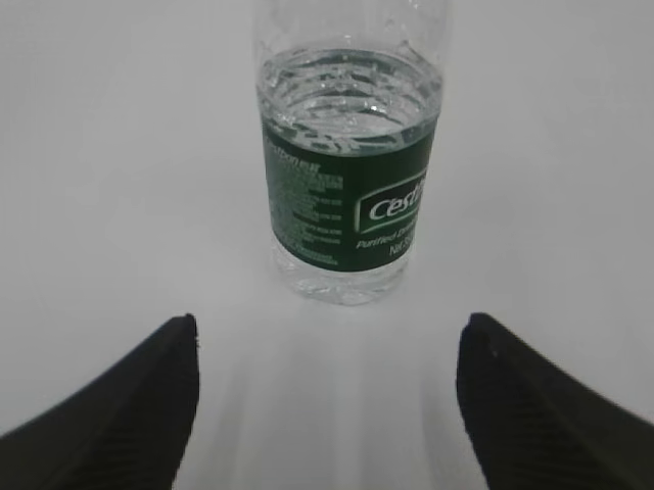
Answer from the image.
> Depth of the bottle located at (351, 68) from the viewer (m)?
As far as I can tell, the bottle is 0.140m from the camera.
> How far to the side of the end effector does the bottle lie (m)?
Centering the tool tip on the bottle calls for a sideways translation of 0.009m to the right.
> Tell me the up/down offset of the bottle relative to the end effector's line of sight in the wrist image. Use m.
In the wrist camera image, the vertical offset of the bottle from the gripper's pointing line is 0.055m up.
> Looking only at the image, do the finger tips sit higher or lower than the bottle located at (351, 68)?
In the image, the finger tips appear lower than the bottle located at (351, 68).
